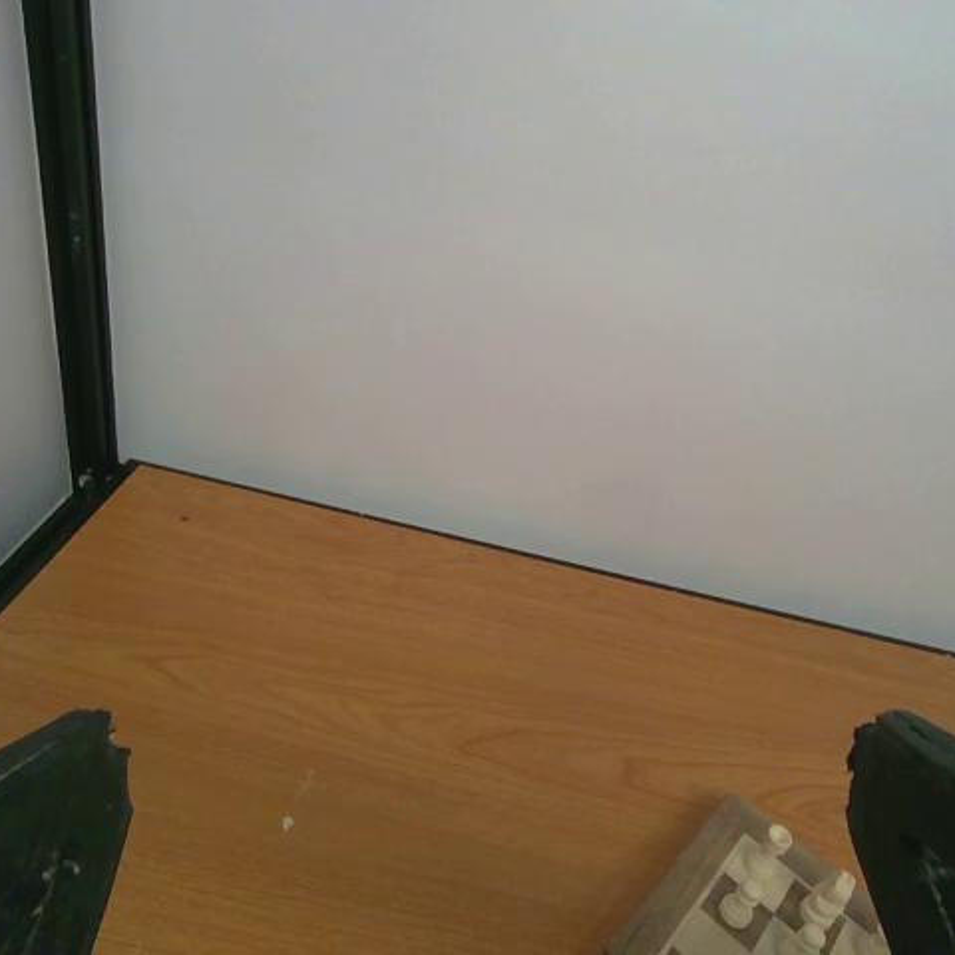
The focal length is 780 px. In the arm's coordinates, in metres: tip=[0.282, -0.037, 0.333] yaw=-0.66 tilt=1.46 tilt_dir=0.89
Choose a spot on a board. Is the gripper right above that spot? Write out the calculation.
Board: at (709, 900)
Spot straight below the gripper: below the image
Offset right in the image: about 0.188 m
Offset up in the image: about 0.174 m
Image right, in the arm's axes = (cos(yaw), sin(yaw)) = (cos(-0.66), sin(-0.66)) = (0.790, -0.613)
Image up, in the arm's axes = (-sin(yaw), cos(yaw)) = (0.613, 0.790)
Move = offset right * image right + offset up * image up = 0.188 * (0.790, -0.613) + 0.174 * (0.613, 0.790) = (0.255, 0.022) m
Goal = tip + move = (0.282, -0.037) + (0.255, 0.022) = (0.537, -0.015) m
Length of the move = sqrt(0.255^2 + 0.022^2) = 0.256 m
Lined up (within 0.02 m)? 0.256 >= 0.02, so no
